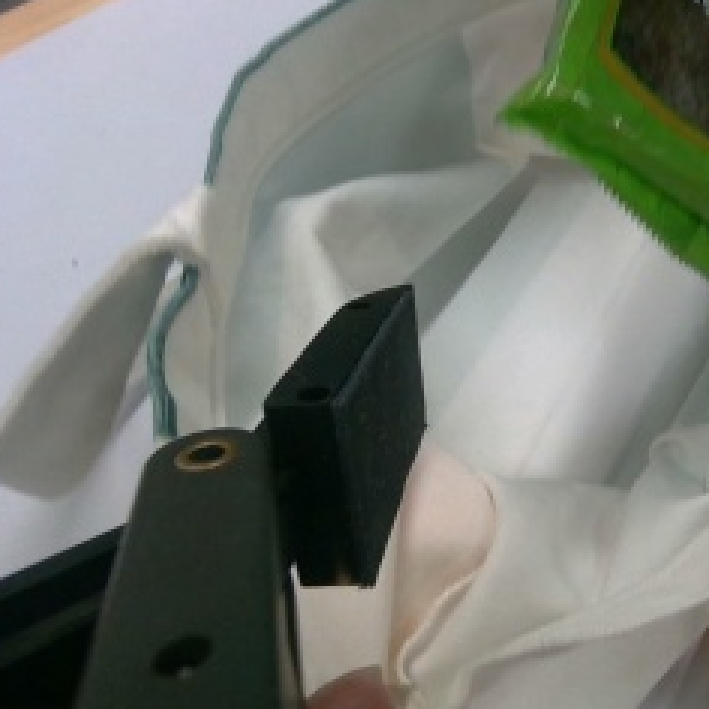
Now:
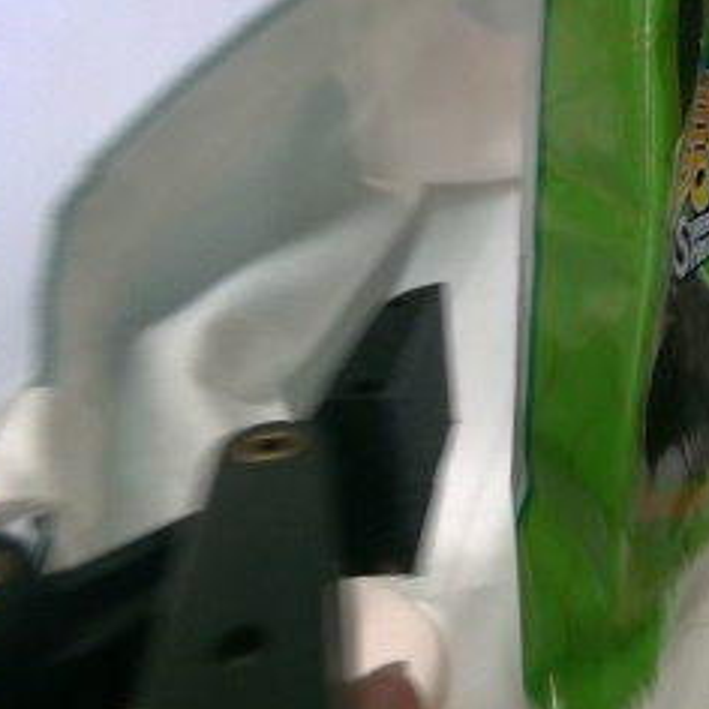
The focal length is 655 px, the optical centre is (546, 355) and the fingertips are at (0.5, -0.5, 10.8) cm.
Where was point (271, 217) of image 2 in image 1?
[398, 149]
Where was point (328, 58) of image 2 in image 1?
[461, 16]
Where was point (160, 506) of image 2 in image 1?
[277, 334]
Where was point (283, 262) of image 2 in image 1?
[403, 181]
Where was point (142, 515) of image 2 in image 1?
[262, 336]
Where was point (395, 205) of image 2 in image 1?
[503, 169]
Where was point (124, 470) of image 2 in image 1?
[251, 300]
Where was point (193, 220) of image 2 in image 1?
[337, 128]
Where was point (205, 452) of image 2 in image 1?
[318, 296]
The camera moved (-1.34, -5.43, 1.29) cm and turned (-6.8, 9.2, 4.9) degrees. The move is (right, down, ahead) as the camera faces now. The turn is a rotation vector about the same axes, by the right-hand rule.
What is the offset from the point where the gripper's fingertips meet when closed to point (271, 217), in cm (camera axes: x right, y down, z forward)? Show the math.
Match in image 1: (398, 149)
Lens distortion: small
Without the rotation = (398, 149) rotated by (6.8, -9.2, -4.9) degrees = (249, 65)
Shift in y = 65 - 217 = -152 px
Pixels from centre = 65 - 355 = -290 px
Depth = (focal length × move down - pixels from centre × move ahead) / shift = (655 × (-5.43) - (-290) × 1.29) / (-152) = (-3556.65 - (-374.1)) / (-152) = -3182.55 / (-152) = 20.9 cm
Right of the camera = (x - centre x) × depth / focal length = (271 - 546) × 20.9 / 655 = -8.8 cm
Down from the camera = (y - centre y) × depth / focal length = (217 - 355) × 20.9 / 655 = -4.4 cm
From the fingertips = (right, down, depth) - fingertips = (-8.8, -4.4, 20.9) - (0.5, -0.5, 10.8) = (-9.3, -3.9, 10.1) cm
Between the fingers? no
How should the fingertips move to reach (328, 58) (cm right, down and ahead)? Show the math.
Match in image 1: (461, 16)
Lens distortion: small
Without the rotation = (461, 16) rotated by (6.8, -9.2, -4.9) degrees = (304, -92)
Shift in y = -92 - 58 = -150 px
Pixels from centre = -92 - 355 = -447 px
Depth = (focal length × move down - pixels from centre × move ahead) / shift = (655 × (-5.43) - (-447) × 1.29) / (-150) = (-3556.65 - (-576.63)) / (-150) = -2980.02 / (-150) = 19.9 cm
Right of the camera = (x - centre x) × depth / focal length = (328 - 546) × 19.9 / 655 = -6.6 cm
Down from the camera = (y - centre y) × depth / focal length = (58 - 355) × 19.9 / 655 = -9.0 cm
From the fingertips = (right, down, depth) - fingertips = (-6.6, -9.0, 19.9) - (0.5, -0.5, 10.8) = (-7.1, -8.5, 9.1) cm
Between the fingers? no
